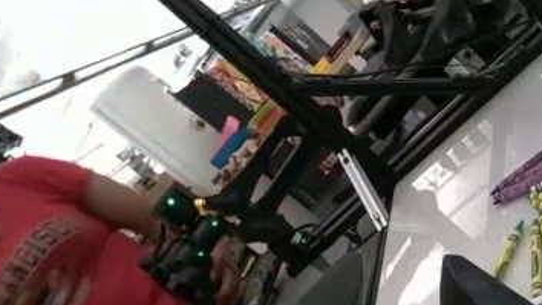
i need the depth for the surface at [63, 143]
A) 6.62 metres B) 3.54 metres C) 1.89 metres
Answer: B
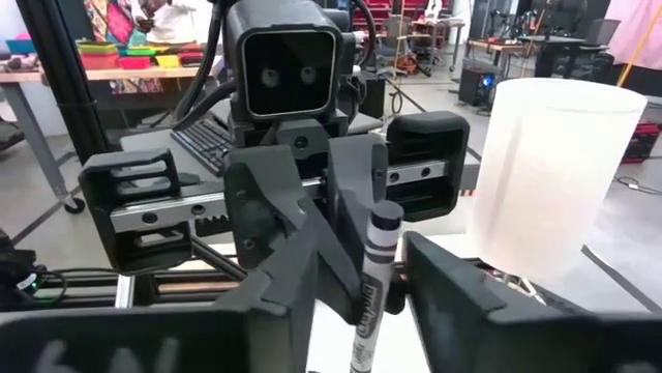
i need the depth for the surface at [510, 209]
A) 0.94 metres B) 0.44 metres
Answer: B
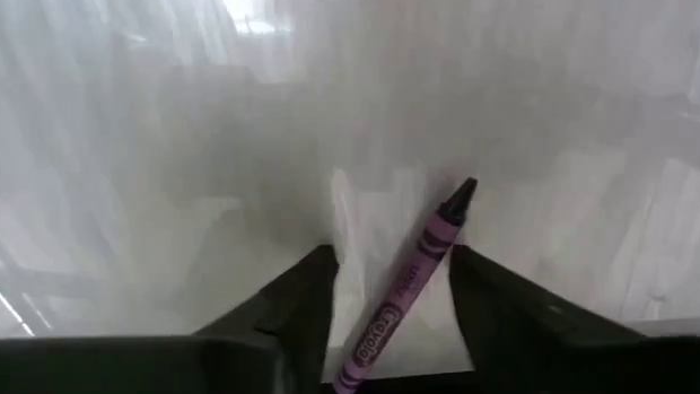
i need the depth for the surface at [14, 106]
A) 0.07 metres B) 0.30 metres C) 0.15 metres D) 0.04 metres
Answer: A
